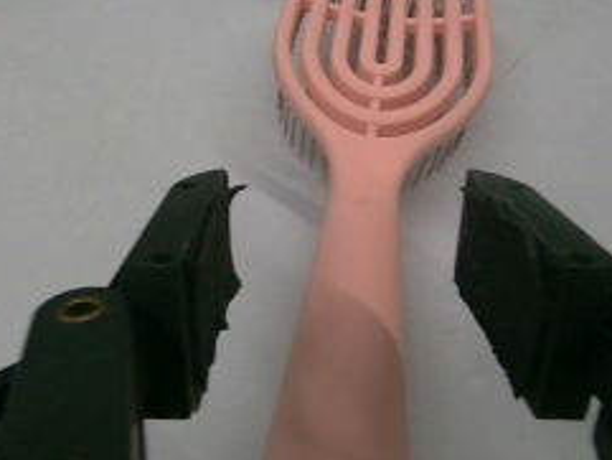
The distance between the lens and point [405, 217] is 7 inches.
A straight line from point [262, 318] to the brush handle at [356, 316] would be 2 inches long.
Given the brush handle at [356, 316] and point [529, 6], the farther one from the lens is point [529, 6].
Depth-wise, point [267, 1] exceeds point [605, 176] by 3 inches.
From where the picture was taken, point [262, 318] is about 6 inches away.
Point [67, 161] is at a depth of 8 inches.
